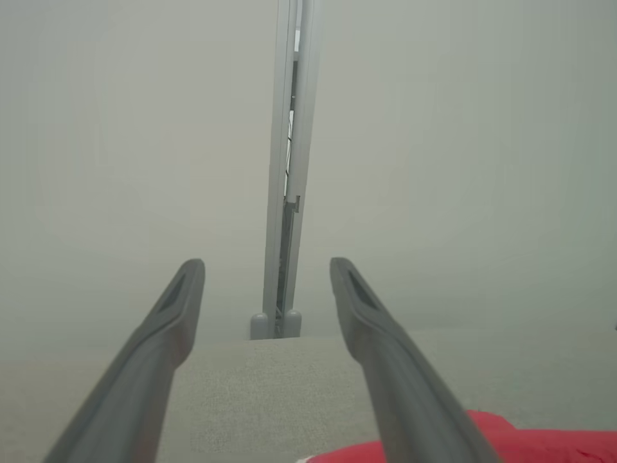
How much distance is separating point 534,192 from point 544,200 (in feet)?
0.123

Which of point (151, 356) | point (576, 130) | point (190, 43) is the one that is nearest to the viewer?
point (151, 356)

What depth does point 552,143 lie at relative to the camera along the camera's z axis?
0.716m

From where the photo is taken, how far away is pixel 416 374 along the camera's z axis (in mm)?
67

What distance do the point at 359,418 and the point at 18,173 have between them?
623 mm

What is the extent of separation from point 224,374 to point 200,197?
1.122 feet

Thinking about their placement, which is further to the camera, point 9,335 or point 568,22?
point 568,22

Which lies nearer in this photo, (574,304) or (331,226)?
(331,226)

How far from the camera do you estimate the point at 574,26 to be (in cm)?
63.0

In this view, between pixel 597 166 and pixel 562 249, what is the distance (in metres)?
0.203

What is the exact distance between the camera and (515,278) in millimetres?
819

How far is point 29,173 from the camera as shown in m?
0.472

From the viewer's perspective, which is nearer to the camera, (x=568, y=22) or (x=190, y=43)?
(x=190, y=43)

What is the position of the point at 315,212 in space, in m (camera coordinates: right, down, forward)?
(0.014, -0.038, 0.648)

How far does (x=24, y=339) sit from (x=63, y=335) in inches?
3.06

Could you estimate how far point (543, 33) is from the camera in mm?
626

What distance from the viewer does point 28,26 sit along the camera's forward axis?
0.417 meters

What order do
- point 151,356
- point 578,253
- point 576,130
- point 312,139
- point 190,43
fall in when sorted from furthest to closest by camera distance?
point 578,253, point 576,130, point 312,139, point 190,43, point 151,356

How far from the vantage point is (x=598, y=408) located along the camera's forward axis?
1.132 ft

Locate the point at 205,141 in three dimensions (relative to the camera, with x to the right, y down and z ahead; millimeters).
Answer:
(-179, -159, 542)

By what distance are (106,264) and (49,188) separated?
0.164 metres

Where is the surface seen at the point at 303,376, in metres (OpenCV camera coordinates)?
(-0.005, 0.160, 0.341)

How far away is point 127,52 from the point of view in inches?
18.43
